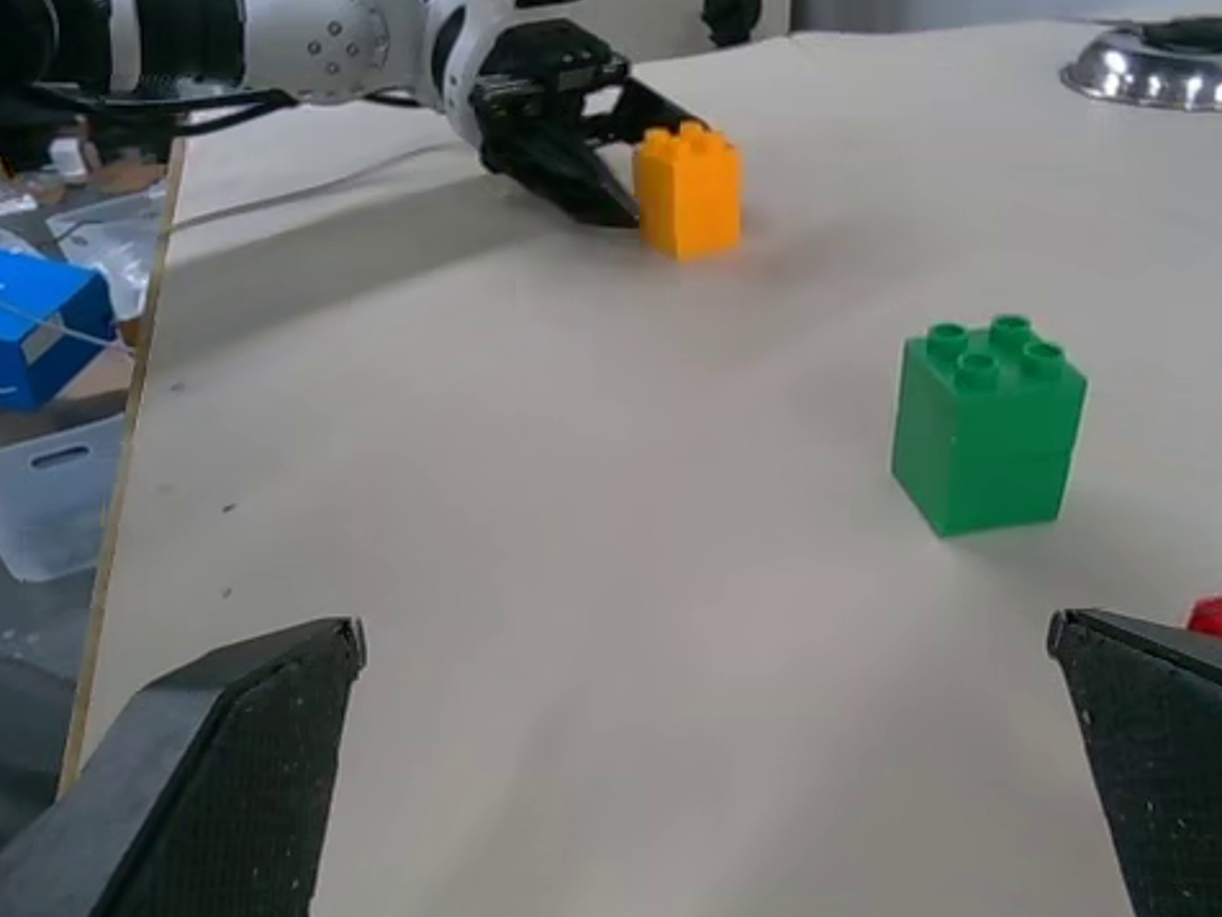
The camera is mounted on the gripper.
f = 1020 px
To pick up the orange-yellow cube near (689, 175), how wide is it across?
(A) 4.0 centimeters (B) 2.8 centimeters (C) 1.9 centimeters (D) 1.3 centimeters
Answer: (A) 4.0 centimeters
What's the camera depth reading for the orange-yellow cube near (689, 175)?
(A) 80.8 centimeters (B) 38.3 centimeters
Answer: (B) 38.3 centimeters
